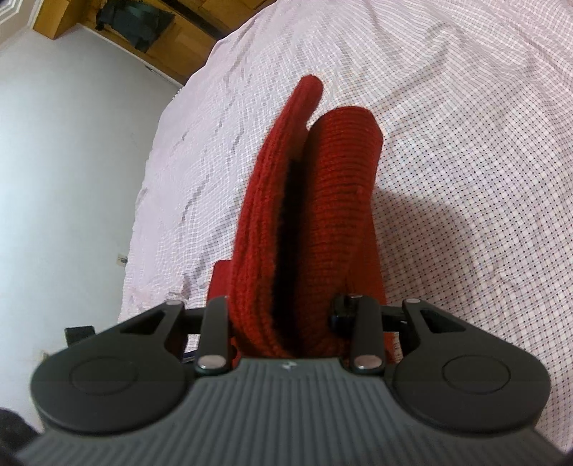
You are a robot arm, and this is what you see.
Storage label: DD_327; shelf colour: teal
How much distance separates the camera from the point at [414, 47]? No need to be exact.
326 millimeters.

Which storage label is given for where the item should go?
The storage label is DD_327.

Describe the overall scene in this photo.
A gripper with red fingers and a black base reaches over a pale, textured fabric surface with a wavy pattern. A plain whitish-grey area lies to the left, and a brown surface with a dark item on it is at the top left. The wide-angle view makes the edges look curved.

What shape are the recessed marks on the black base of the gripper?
Round

How much farther from the camera is the point at [137, 161] than the point at [210, 177]? No need to be exact.
1548 millimeters.

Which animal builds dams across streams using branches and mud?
A beaver

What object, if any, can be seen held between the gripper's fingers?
Nothing visible

Estimate the camera's range to the spot seen at [68, 172]. No need to be exact.
1552 millimeters.

Is the point at [182, 134] more remote from the camera than the point at [80, 281]? (Y/N)
N.

